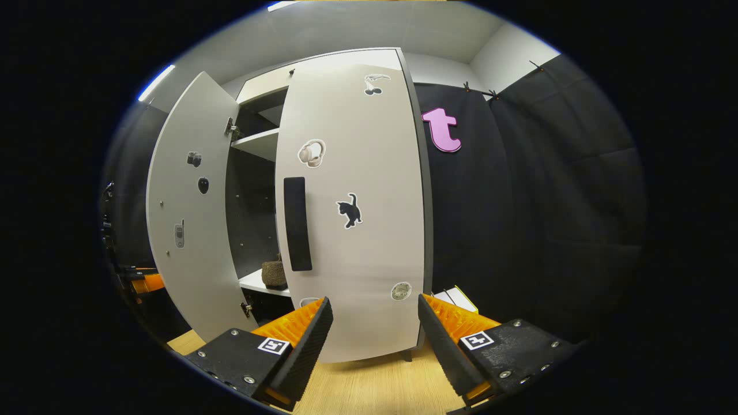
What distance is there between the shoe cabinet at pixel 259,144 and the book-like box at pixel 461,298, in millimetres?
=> 827 mm
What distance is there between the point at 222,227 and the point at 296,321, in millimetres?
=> 486 mm
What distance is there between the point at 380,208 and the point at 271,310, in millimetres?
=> 610 mm
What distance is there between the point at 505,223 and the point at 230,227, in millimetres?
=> 1249 mm
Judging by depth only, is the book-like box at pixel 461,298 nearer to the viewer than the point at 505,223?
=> yep
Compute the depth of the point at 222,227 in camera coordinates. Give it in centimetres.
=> 41.0 cm
